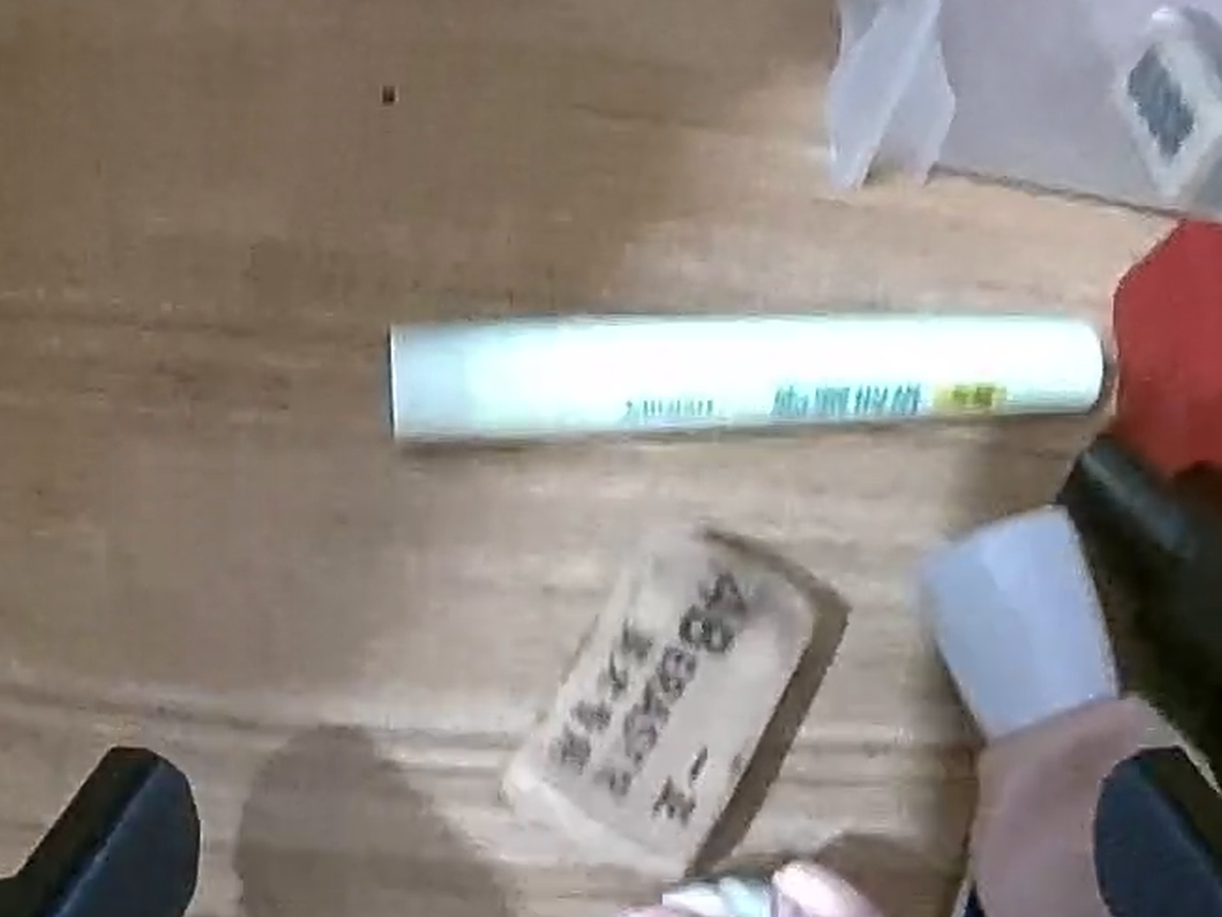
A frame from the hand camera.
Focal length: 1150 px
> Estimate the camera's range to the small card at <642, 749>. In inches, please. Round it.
5 inches
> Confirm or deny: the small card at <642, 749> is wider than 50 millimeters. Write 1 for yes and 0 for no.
0
